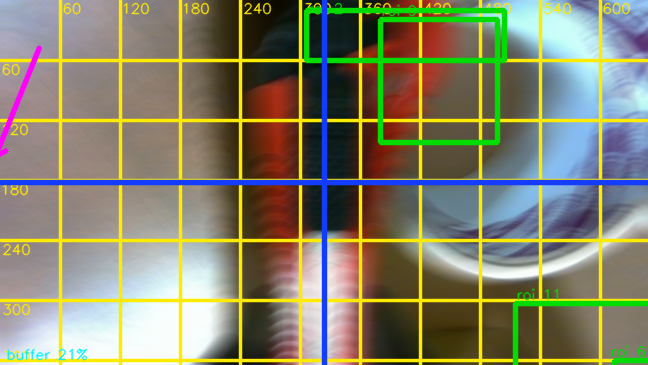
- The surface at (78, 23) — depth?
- 143 millimetres
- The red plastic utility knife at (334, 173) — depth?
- 70 millimetres
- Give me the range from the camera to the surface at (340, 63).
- 66 millimetres
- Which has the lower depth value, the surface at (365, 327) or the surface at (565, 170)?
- The surface at (365, 327)
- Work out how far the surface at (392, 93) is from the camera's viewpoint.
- 70 millimetres
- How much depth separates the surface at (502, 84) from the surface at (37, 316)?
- 34 millimetres
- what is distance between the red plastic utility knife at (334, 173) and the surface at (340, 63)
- 23 millimetres
